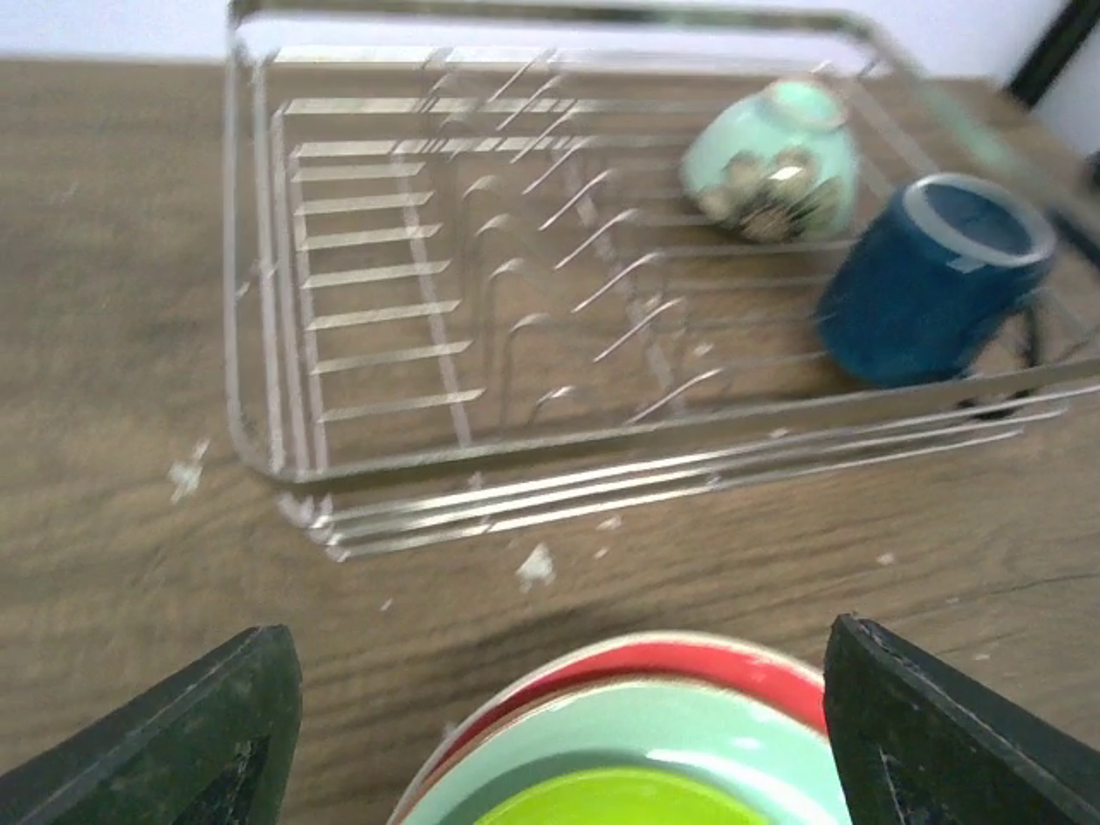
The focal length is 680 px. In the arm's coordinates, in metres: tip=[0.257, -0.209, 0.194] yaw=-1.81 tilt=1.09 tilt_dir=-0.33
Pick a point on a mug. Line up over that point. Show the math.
Mug: at (956, 256)
Spot straight below the gripper: (484, 802)
Gap right in the image ≈ 0.200 m
Gap up in the image ≈ 0.214 m
Image right, in the arm's axes = (cos(yaw), sin(yaw)) = (cos(-1.81), sin(-1.81)) = (-0.237, -0.972)
Image up, in the arm's axes = (-sin(yaw), cos(yaw)) = (0.972, -0.237)
Move = gap right * image right + gap up * image up = 0.200 * (-0.237, -0.972) + 0.214 * (0.972, -0.237) = (0.161, -0.245) m
Goal = tip + move = (0.257, -0.209) + (0.161, -0.245) = (0.418, -0.454) m
Distance to move = sqrt(0.161^2 + (-0.245)^2) = 0.293 m
Lined up to begin with (within 0.02 m)? 0.293 >= 0.02, so no
